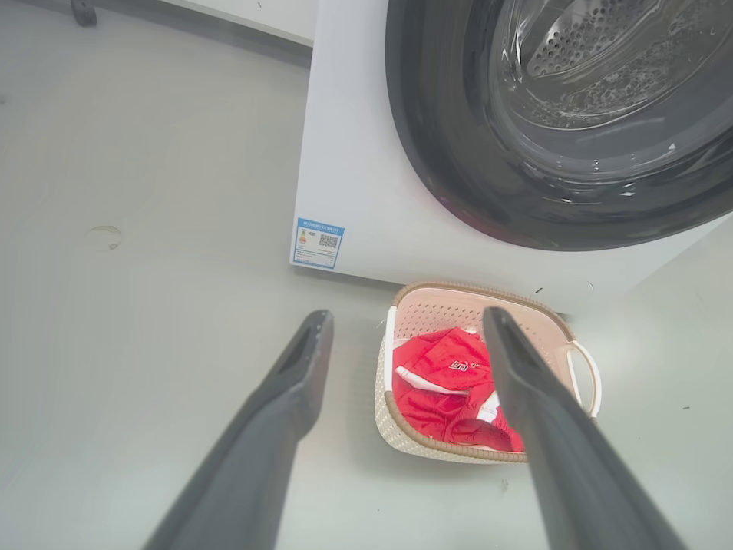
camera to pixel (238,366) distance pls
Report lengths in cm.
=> 56.3
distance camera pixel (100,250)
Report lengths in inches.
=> 24.8
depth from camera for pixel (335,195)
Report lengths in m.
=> 0.517
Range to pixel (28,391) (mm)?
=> 492
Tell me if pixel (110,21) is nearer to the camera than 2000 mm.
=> Yes.
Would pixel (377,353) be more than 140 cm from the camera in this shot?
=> No.
